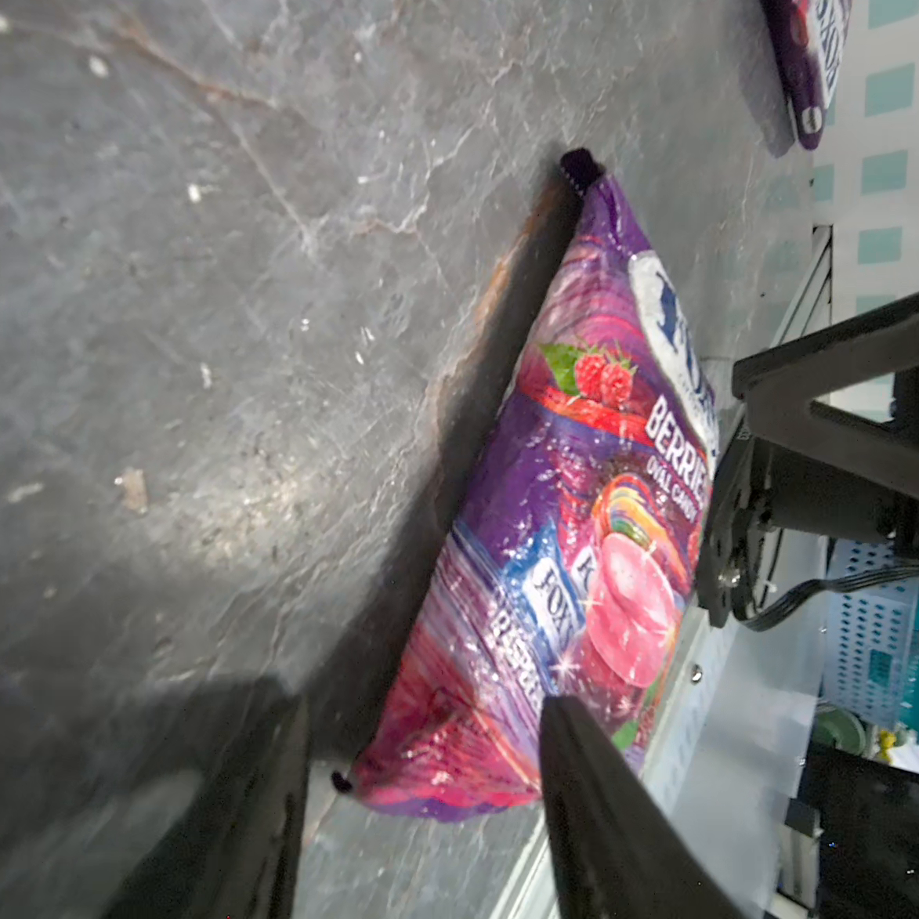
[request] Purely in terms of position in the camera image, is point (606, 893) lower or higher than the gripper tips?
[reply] lower
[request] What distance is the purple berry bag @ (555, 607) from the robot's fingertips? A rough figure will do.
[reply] around 4 cm
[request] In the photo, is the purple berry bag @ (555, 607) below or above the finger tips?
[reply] above
